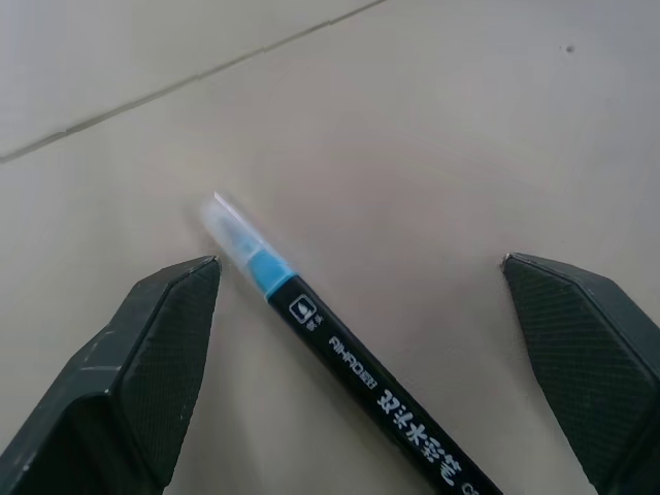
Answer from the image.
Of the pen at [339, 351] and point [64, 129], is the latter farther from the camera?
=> yes
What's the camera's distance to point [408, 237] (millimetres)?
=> 106 millimetres
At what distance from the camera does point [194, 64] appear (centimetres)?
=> 14.4 centimetres
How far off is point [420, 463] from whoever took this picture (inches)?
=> 3.2 inches
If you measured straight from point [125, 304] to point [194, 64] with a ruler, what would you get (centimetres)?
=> 10.6 centimetres
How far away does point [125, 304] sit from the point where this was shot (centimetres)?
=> 7.1 centimetres
